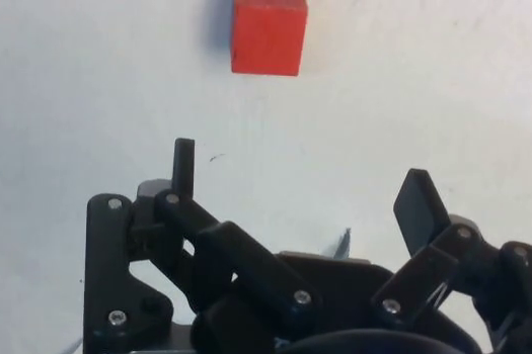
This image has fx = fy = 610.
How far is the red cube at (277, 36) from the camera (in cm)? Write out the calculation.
Actual size ≈ 5.1 cm
Edges: (231, 34), (304, 38)
Apparent size = √((304 - 231)² + (38 - 34)²) = 73 px
Distance from the camera = focal length · actual size / apparent size = 610 · 5.1 / 73 = 42.6 cm
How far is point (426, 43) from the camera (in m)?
0.49
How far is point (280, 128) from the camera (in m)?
0.54
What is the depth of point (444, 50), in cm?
49.2
